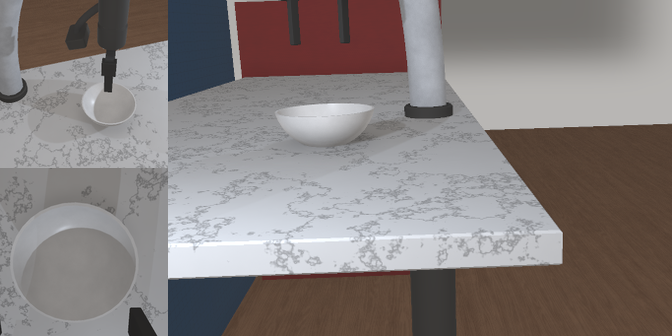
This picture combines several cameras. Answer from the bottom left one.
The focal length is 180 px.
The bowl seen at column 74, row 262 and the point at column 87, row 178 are 4.3 in apart.
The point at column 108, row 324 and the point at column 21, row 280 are 6.0 in apart.
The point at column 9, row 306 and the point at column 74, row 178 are 7.9 in apart.
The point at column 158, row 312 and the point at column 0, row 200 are 10.8 in apart.
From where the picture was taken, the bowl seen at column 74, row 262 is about 9.5 in away.
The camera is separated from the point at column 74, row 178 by 8.5 in.
